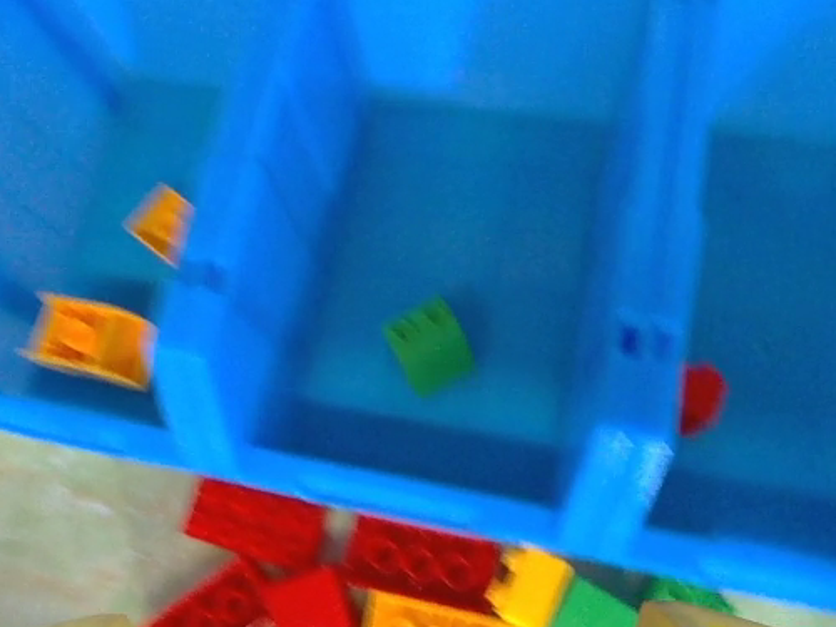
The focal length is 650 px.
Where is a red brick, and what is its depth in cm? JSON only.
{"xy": [698, 395], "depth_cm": 27.2}
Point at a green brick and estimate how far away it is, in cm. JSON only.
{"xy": [428, 346], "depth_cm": 29.7}
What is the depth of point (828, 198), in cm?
31.3
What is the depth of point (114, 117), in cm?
38.1
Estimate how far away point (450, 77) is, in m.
0.336
